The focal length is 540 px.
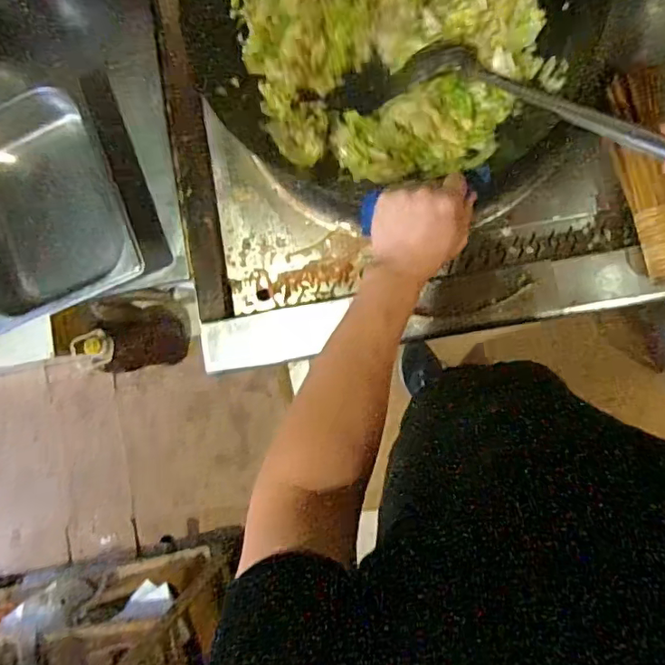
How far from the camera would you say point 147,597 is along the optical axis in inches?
49.58

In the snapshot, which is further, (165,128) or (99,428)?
(99,428)

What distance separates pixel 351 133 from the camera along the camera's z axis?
0.634 m

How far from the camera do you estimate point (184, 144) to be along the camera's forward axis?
826 mm

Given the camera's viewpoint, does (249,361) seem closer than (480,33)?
No

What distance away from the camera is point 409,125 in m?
0.639

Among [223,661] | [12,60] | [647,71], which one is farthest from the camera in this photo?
[12,60]

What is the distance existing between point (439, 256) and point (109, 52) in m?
0.635

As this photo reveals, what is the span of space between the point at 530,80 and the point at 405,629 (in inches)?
23.81

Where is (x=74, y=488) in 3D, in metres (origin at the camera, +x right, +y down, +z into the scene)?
(-0.750, 0.441, 1.692)

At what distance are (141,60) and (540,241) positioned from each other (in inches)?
26.04

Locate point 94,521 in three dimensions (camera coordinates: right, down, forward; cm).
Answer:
(-68.4, 53.4, 168.1)

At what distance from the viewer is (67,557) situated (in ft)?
5.387

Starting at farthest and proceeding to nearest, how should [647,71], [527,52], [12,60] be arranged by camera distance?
[12,60] → [647,71] → [527,52]

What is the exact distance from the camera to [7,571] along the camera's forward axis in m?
1.609

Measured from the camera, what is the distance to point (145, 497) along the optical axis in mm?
1680

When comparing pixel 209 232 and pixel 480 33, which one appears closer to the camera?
pixel 480 33

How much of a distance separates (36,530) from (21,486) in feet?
0.439

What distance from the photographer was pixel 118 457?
5.596ft

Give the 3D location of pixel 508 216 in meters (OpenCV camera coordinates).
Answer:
(0.255, -0.172, 0.749)

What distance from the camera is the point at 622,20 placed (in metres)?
0.752

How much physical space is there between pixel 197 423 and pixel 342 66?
1246 millimetres

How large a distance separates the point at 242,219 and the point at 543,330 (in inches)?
36.42
